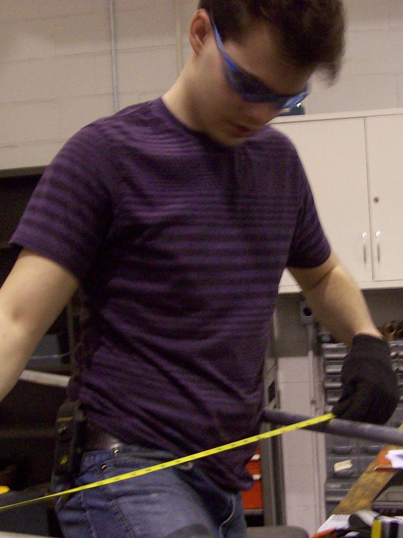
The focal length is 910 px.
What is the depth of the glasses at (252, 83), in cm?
136.3
